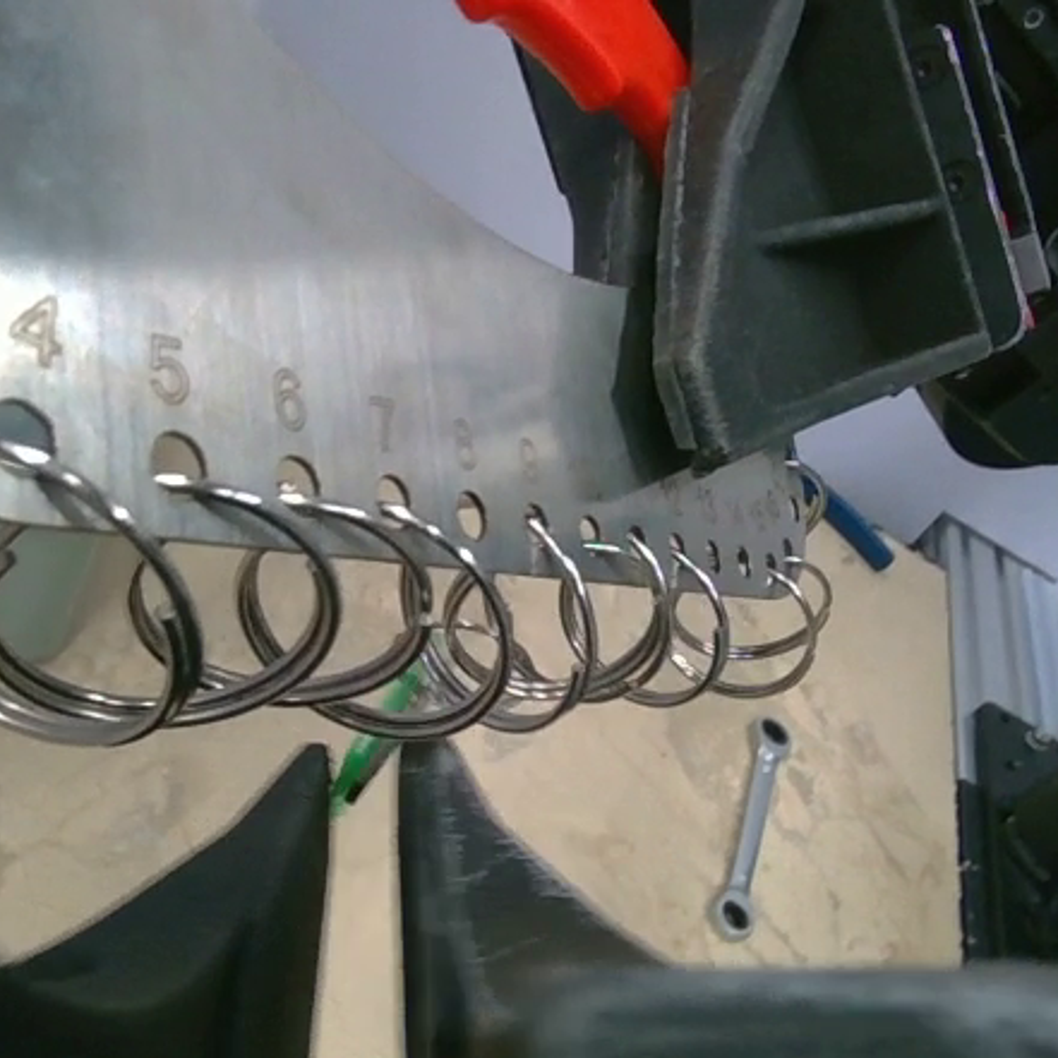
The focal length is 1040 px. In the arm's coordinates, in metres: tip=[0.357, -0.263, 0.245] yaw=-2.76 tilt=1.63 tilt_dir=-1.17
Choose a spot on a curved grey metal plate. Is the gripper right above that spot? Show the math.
Curved grey metal plate: pixel (68, 185)
Spot straight below the gripper: (379, 751)
Gap right in the image ~ -0.046 m
Gap up in the image ~ -0.028 m (measured in the arm's xy plane; from this camera angle, the point appears above the landing spot)
Image right, in the arm's axes = (cos(yaw), sin(yaw)) = (cos(-2.76), sin(-2.76)) = (-0.928, -0.372)
Image up, in the arm's axes = (-sin(yaw), cos(yaw)) = (0.372, -0.928)
Move = gap right * image right + gap up * image up = -0.046 * (-0.928, -0.372) + (-0.028) * (0.372, -0.928) = (0.032, 0.043) m
New position = tip + move = (0.357, -0.263) + (0.032, 0.043) = (0.389, -0.220) m
Length of the move = sqrt(0.032**2 + 0.043**2) = 0.054 m
Lined up (within 0.02 m)? 0.054 >= 0.02, so no
